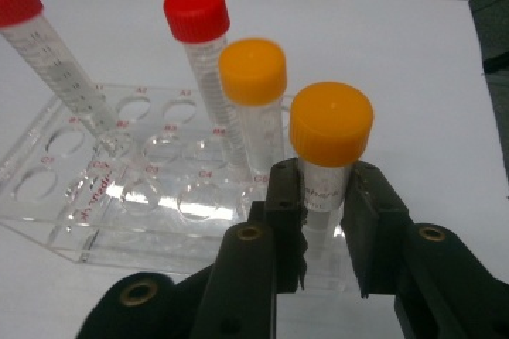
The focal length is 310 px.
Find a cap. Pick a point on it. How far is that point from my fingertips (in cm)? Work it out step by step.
Where the fingertips would meet: at (316, 187), depth ~ 11.2 cm
Cap: at (331, 108), depth ~ 6.1 cm
Ahead = object depth - fingertip depth = 6.1 - 11.2 = -5.1 cm
Right of the fingertips ~ -0.1 cm
Down from the fingertips ~ -1.9 cm
Total distance = sqrt(ahead**2 + right**2 + down**2) = sqrt((-5.1)**2 + (-0.1)**2 + (-1.9)**2) = 5.4 cm
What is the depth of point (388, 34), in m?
0.302
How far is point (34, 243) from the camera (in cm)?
18.6
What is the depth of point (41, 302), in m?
0.167
